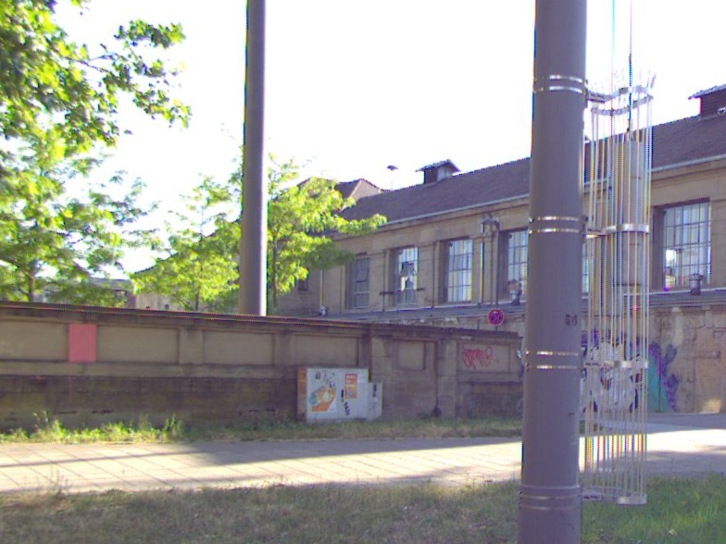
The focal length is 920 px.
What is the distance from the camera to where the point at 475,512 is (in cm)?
762

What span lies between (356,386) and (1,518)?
27.7ft

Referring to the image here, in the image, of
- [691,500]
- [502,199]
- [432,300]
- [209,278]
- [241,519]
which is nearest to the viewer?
[241,519]

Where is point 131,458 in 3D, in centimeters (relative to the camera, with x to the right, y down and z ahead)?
(-250, 198, 1041)

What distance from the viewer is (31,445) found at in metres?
11.5

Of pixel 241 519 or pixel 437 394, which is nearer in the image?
pixel 241 519

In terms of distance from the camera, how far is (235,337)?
14661 millimetres

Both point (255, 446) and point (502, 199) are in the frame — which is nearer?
point (255, 446)

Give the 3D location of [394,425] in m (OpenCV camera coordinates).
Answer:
(0.49, 2.22, 13.84)

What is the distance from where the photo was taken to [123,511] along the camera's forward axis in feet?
24.6

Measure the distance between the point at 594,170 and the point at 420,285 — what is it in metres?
37.8

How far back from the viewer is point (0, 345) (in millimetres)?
12993

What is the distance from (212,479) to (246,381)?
551 cm

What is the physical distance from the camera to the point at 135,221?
2160cm

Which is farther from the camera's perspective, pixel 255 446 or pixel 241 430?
pixel 241 430

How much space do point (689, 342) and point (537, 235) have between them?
811 inches

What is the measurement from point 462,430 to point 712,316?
13790 millimetres

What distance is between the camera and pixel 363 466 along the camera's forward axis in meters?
10.1

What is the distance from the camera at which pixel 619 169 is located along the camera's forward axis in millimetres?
6461

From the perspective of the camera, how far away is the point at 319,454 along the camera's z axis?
10.8 meters

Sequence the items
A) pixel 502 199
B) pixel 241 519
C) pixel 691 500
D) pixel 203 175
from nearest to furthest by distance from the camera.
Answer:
pixel 241 519 → pixel 691 500 → pixel 203 175 → pixel 502 199

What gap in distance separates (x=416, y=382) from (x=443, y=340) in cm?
91

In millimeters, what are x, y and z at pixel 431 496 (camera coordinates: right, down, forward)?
(613, 1954, 8209)
